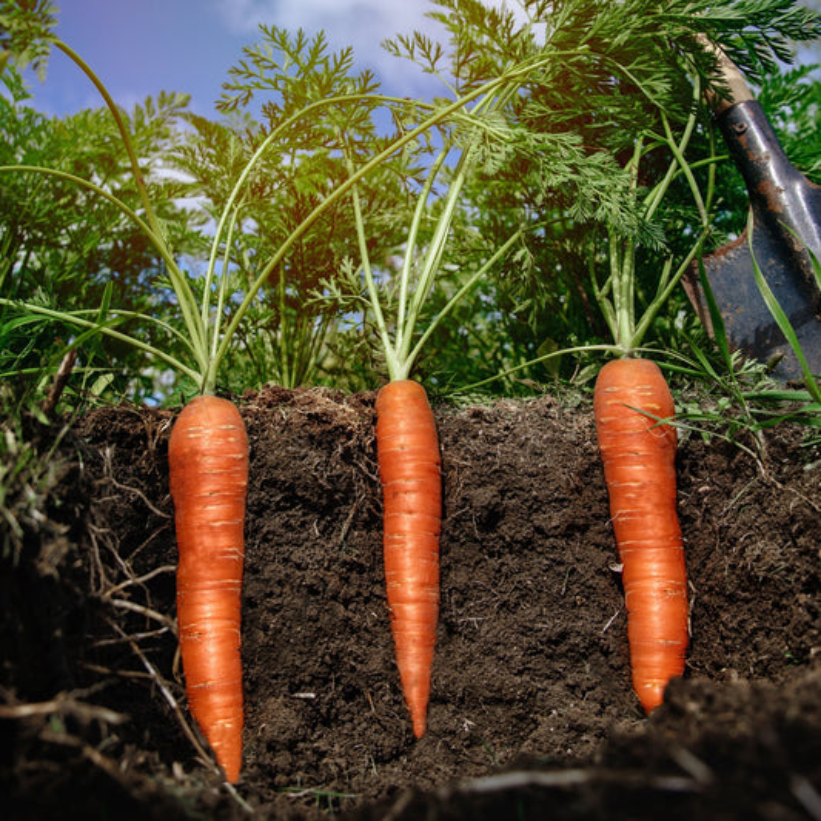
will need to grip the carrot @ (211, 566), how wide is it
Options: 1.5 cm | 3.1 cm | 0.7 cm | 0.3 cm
3.1 cm
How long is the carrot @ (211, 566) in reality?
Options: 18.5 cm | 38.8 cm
18.5 cm
